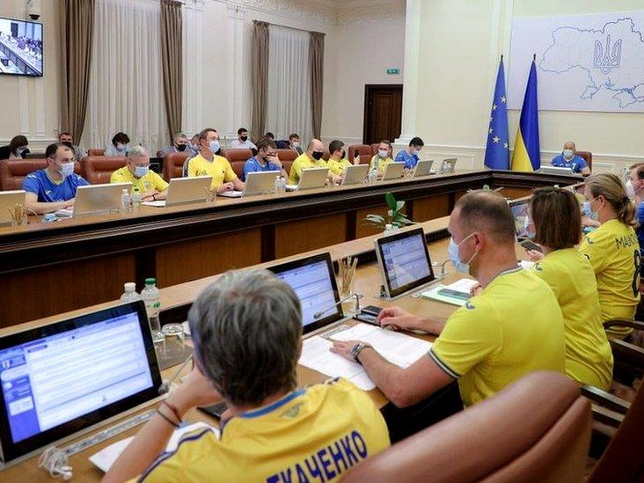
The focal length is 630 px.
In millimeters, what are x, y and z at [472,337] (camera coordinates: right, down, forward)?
(364, 231, 1495)

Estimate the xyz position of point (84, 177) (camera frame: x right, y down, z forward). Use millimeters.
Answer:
(-2173, -590, 5826)

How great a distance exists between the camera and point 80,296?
3.17 metres

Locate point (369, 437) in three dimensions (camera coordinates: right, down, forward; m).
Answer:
(0.07, 0.29, 0.94)

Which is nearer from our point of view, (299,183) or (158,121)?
(299,183)

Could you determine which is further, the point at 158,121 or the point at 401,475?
the point at 158,121

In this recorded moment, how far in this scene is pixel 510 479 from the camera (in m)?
0.53

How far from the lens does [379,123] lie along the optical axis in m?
12.2

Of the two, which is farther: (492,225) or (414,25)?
(414,25)

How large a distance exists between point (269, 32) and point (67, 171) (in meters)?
7.18

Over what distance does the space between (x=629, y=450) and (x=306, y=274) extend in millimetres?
1250

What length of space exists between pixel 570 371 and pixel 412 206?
3991mm

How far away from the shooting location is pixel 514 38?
901 centimetres

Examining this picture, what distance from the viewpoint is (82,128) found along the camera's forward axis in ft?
27.6

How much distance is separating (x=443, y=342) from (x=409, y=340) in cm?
46

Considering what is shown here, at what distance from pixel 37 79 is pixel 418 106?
550cm

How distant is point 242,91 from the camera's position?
10.6 m

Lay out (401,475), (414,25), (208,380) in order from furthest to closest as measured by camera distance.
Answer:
1. (414,25)
2. (208,380)
3. (401,475)

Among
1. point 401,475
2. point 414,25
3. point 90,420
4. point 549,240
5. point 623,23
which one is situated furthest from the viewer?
point 414,25

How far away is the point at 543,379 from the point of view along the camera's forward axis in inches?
26.0

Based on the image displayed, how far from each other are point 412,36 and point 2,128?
6.04 meters

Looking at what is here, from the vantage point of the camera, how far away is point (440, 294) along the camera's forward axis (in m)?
2.52

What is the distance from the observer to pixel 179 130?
9693 mm
